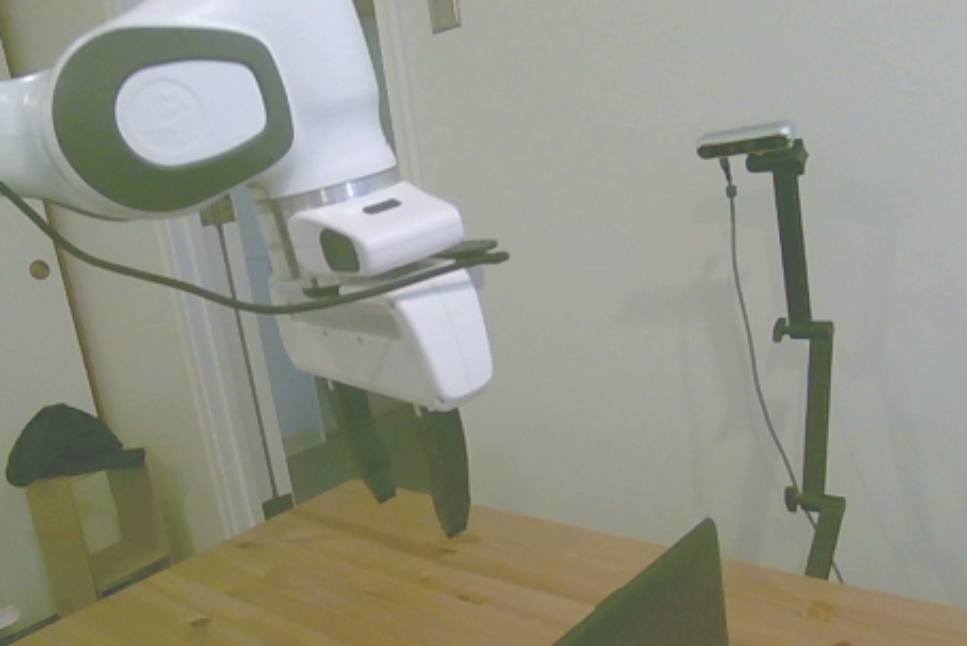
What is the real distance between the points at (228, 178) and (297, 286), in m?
0.128
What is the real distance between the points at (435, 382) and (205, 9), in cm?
21.5
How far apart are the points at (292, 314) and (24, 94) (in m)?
0.196
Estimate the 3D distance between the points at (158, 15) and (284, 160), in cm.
8.7
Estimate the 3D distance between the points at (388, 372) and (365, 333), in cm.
2.7
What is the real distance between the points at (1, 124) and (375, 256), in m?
0.230
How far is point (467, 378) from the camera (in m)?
0.445
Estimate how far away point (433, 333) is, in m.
0.431
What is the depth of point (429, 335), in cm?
43.0
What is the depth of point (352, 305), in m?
0.491
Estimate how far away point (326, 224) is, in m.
0.442
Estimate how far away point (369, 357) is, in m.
0.492
